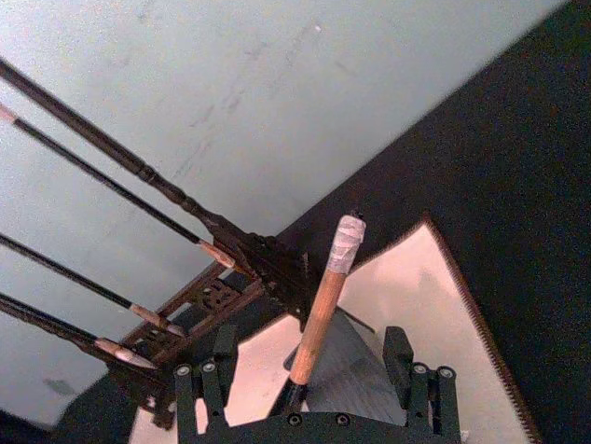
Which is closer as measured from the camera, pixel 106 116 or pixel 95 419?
pixel 106 116

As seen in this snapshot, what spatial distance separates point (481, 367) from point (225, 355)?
162 mm

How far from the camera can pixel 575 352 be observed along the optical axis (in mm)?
193

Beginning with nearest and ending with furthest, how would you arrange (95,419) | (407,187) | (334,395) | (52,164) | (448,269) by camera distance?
(334,395)
(448,269)
(407,187)
(52,164)
(95,419)

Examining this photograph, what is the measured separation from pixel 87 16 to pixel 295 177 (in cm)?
27.8

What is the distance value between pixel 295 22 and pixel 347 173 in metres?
0.186

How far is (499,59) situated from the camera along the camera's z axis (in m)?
0.374

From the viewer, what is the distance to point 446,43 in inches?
14.86

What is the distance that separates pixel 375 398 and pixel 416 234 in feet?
0.513

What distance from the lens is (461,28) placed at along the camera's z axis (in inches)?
14.53

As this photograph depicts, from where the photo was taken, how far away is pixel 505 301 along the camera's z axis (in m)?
0.234

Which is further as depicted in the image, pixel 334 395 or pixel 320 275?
pixel 320 275

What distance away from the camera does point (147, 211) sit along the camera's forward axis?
291 millimetres

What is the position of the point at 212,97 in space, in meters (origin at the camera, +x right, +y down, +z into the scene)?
(-0.093, -0.139, 0.409)

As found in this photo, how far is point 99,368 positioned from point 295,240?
1.871 feet

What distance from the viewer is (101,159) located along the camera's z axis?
45.6cm

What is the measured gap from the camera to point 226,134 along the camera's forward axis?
437mm

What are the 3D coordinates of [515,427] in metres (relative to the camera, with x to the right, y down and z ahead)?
(0.115, 0.108, 0.191)

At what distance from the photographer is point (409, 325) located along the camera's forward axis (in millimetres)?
275

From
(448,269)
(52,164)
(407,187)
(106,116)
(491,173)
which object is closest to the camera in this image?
(448,269)

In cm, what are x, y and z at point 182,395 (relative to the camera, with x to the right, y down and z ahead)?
(-3.9, 6.0, 12.6)

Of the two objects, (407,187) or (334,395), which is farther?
(407,187)

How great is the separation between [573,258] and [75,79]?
478mm
